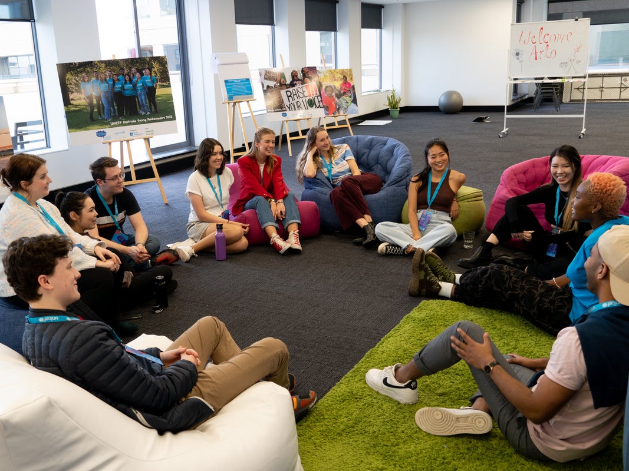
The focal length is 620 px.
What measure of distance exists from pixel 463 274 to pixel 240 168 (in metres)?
2.17

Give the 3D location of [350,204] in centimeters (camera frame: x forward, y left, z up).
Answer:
(516, -30, 26)

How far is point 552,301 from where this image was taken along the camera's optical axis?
3235 millimetres

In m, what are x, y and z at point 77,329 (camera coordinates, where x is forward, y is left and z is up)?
(1.78, 0.68, -0.27)

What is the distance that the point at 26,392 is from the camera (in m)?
1.49

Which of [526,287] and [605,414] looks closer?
[605,414]

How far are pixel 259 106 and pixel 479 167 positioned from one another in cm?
430

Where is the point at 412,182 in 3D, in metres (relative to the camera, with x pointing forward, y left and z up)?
(4.81, -0.76, 0.41)

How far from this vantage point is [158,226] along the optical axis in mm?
5907

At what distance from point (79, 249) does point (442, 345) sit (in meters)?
2.11

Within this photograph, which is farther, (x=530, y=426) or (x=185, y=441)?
(x=530, y=426)

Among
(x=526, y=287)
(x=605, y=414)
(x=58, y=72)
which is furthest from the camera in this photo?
(x=58, y=72)

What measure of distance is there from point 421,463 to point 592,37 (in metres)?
17.1

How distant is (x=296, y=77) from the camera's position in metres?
9.94

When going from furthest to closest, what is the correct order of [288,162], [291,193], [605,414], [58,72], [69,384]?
1. [288,162]
2. [58,72]
3. [291,193]
4. [605,414]
5. [69,384]

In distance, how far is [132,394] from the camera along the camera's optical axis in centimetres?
181

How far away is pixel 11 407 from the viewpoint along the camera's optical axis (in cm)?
144

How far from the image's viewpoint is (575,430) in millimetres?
2053

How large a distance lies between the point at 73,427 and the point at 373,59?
48.1 ft

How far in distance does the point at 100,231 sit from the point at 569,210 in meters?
3.15

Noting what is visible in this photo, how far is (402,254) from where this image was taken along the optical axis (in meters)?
4.78

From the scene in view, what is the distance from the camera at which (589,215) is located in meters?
3.07

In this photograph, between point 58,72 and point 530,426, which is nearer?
point 530,426
